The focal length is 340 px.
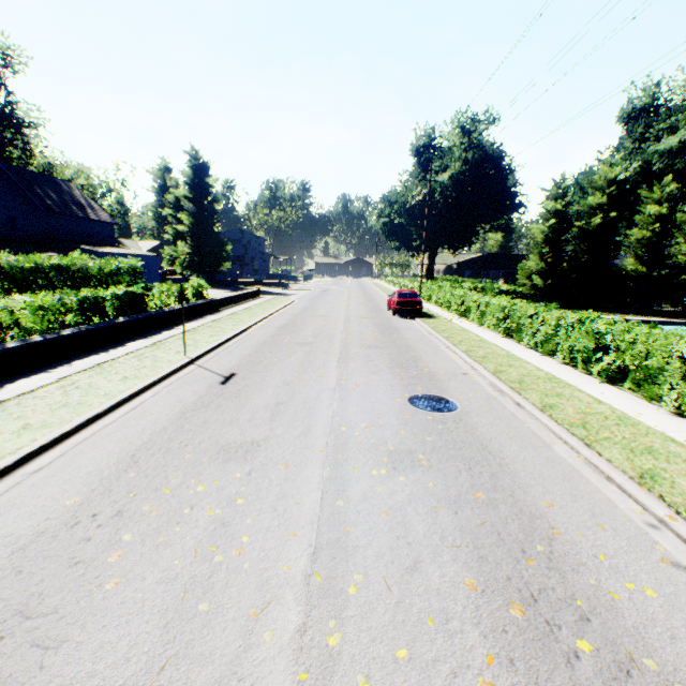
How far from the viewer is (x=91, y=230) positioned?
37062mm

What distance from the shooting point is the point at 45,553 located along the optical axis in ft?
11.5

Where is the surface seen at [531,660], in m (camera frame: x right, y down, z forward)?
(1.49, 2.52, 2.72)

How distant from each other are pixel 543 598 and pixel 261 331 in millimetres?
13805

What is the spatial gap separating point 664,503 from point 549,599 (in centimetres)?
268

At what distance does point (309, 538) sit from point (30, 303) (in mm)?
11590

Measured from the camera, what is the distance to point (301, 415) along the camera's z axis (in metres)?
6.99

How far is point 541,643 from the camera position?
2.85m

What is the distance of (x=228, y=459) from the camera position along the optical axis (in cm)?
531

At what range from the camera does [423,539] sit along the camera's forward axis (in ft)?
12.8

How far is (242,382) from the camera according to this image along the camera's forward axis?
28.9 feet

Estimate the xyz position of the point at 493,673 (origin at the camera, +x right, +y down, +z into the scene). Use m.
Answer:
(1.15, 2.52, 2.62)

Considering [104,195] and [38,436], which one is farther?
[104,195]

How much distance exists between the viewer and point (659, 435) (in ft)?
21.5

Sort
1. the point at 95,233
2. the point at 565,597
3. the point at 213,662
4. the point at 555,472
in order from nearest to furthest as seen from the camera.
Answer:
the point at 213,662, the point at 565,597, the point at 555,472, the point at 95,233

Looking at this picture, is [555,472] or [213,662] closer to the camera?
[213,662]

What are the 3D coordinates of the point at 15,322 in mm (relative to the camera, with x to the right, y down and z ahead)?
(-8704, -556, 9117)

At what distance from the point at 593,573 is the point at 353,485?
2784 millimetres

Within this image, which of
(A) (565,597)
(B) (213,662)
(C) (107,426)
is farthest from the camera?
(C) (107,426)

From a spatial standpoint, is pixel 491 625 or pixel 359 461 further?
pixel 359 461

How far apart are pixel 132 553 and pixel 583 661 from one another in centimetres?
419

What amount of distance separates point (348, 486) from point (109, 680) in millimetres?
2943

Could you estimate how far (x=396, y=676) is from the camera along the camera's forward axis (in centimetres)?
257
